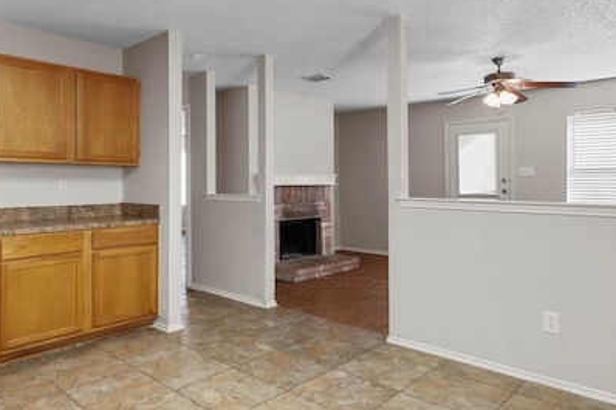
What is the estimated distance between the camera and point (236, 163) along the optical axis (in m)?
5.92

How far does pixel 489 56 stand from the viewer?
4.80 metres

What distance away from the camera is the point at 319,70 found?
5185 millimetres

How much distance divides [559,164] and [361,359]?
4608 millimetres

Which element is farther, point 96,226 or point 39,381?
point 96,226

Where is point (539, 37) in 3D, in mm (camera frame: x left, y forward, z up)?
(-1988, 4238, 1470)

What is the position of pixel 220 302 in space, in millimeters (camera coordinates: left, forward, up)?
(892, 4647, -966)

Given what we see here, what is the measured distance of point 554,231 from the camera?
9.88 feet

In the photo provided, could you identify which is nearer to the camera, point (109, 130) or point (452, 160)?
point (109, 130)

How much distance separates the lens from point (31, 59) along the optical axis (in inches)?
131

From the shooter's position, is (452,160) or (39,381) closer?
(39,381)

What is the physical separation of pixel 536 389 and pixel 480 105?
491 centimetres

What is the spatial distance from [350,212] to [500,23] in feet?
16.2

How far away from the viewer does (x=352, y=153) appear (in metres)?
8.38

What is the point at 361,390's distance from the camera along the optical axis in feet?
9.26

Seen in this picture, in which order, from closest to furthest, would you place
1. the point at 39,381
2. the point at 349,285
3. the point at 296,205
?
the point at 39,381
the point at 349,285
the point at 296,205

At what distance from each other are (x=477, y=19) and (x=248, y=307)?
317cm

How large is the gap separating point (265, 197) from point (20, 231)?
2.20 m

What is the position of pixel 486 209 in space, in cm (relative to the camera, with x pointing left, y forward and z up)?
(-116, 326, -2)

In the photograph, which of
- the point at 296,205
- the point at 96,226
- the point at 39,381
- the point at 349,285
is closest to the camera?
the point at 39,381

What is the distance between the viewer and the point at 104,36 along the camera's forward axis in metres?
3.66

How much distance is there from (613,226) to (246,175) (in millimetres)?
3885

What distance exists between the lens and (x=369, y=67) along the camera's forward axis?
508cm
